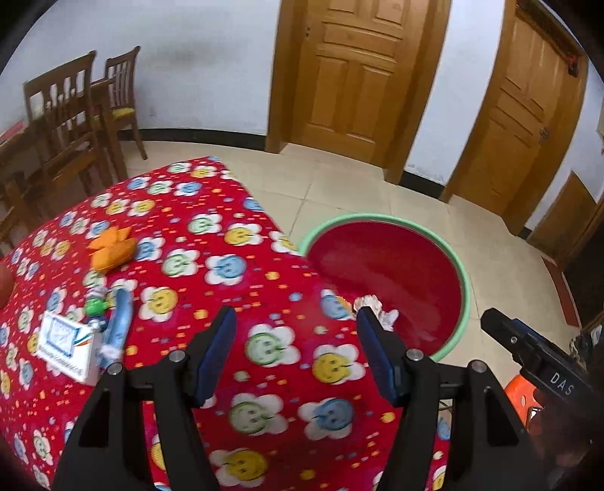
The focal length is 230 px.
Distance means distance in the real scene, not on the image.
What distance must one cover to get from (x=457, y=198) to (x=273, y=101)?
1607mm

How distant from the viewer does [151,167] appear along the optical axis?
4.487ft

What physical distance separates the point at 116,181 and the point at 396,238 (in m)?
1.682

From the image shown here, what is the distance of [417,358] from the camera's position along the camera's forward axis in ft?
0.229

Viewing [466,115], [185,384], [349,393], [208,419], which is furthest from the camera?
[466,115]

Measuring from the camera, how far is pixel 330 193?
1.330m

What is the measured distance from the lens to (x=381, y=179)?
154.5cm

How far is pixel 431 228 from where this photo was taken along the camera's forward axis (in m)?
1.243

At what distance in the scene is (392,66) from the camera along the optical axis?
109.2cm

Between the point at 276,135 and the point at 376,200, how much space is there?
82.4 centimetres

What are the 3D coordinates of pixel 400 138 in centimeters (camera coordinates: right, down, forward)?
(67.4, -74.6, 131.7)

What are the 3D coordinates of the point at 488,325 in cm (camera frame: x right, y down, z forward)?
(14.2, 5.6, 12.4)

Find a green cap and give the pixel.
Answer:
[96,306]

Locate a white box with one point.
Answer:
[66, 342]

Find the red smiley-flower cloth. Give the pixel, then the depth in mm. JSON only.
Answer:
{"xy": [227, 264], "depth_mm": 217}

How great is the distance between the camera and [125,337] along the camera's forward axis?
0.147m

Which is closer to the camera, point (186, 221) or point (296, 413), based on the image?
point (296, 413)

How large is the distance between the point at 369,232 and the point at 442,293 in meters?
0.153

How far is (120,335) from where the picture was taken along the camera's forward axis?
0.468 ft

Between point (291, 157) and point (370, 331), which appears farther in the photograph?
point (291, 157)

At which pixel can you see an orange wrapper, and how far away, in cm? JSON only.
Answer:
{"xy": [112, 247], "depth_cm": 17.9}
